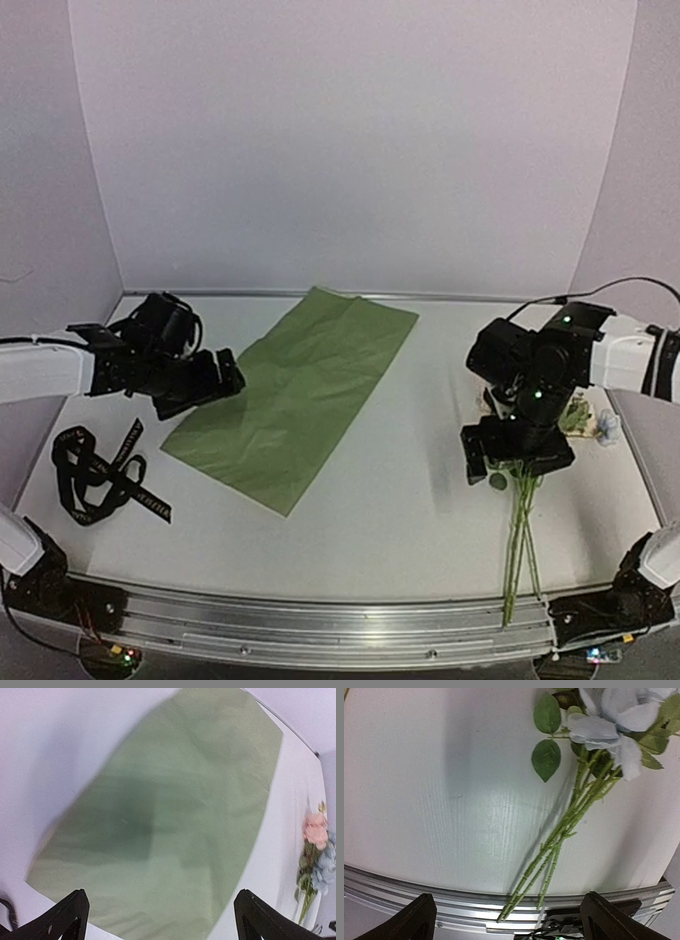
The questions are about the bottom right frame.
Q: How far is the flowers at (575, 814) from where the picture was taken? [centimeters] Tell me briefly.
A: Approximately 17 cm.
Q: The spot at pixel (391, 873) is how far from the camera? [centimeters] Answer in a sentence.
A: It's roughly 25 cm from the lens.
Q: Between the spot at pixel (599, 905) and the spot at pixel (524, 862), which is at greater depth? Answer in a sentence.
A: That's the spot at pixel (524, 862).
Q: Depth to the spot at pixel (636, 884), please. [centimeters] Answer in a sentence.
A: Its depth is about 26 cm.
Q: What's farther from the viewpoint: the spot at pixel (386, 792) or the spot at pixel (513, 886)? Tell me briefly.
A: the spot at pixel (513, 886)
